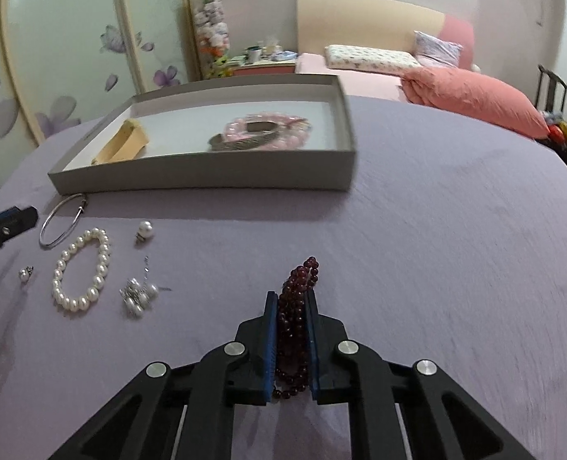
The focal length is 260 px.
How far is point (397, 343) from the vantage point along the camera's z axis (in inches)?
4.34

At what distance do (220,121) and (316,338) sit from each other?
275mm

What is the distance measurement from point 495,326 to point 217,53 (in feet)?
7.252

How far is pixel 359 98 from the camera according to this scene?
314 millimetres

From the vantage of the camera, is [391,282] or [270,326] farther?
[391,282]

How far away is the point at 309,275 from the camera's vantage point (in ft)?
0.449

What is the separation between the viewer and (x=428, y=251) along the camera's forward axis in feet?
0.474

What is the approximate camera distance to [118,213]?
0.614ft

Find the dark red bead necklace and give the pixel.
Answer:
[298,293]

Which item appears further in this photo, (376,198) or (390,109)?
(390,109)

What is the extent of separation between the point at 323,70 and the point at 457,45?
125.2 cm

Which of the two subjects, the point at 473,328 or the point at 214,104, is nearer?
the point at 473,328

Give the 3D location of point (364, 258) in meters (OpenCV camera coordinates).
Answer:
(0.048, 0.017, 0.146)

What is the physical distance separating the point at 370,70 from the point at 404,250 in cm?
167.2

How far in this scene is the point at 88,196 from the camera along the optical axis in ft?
0.688

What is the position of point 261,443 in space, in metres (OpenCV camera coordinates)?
(-0.011, 0.094, 0.084)

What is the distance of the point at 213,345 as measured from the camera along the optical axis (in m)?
0.116

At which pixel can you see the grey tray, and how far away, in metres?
(209, 171), 0.180 metres

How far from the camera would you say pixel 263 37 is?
5.421 feet

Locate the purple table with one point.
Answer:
[437,223]
